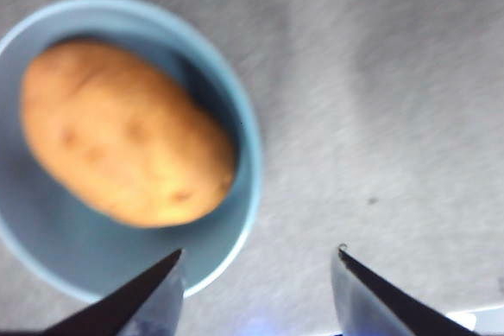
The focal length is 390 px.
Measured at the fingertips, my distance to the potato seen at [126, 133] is 2.7 inches.
